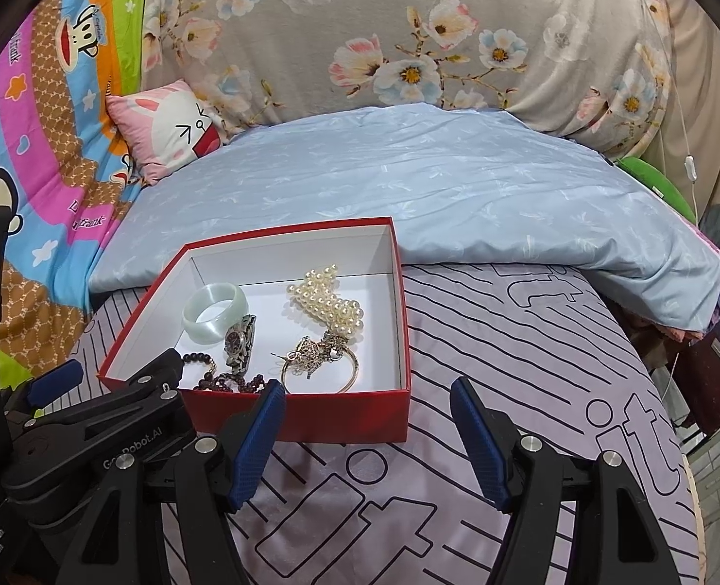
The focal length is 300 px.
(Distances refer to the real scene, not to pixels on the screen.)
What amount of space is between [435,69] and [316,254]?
0.877 meters

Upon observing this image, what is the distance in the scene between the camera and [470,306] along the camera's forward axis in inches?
10.28

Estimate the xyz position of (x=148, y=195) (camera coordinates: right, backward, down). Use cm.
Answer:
(-53.5, -59.8, -25.5)

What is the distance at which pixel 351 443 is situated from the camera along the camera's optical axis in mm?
178

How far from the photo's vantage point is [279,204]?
405 millimetres

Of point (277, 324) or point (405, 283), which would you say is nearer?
point (277, 324)

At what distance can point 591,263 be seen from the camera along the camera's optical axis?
28.8 centimetres

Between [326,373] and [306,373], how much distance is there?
0.62 inches

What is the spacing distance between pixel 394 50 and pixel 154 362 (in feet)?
3.345

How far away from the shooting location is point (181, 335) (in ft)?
0.902

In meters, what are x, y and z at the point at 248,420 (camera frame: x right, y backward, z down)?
(-0.037, -0.087, 0.041)

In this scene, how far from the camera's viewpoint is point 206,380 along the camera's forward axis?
22.4 cm

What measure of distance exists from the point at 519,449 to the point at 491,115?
1063mm

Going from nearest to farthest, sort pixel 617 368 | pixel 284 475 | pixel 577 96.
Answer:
pixel 284 475 → pixel 617 368 → pixel 577 96

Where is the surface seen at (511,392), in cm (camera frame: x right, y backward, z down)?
(11.0, -19.0, 7.1)

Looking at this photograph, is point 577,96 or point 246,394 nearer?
point 246,394

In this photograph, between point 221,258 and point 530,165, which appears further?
point 530,165

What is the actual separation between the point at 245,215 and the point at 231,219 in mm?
22

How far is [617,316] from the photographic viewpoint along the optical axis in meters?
0.296

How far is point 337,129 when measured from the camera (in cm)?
78.6

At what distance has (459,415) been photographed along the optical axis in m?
0.101

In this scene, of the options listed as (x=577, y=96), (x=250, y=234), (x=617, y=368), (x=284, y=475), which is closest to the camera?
(x=284, y=475)

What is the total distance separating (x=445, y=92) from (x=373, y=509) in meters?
1.092
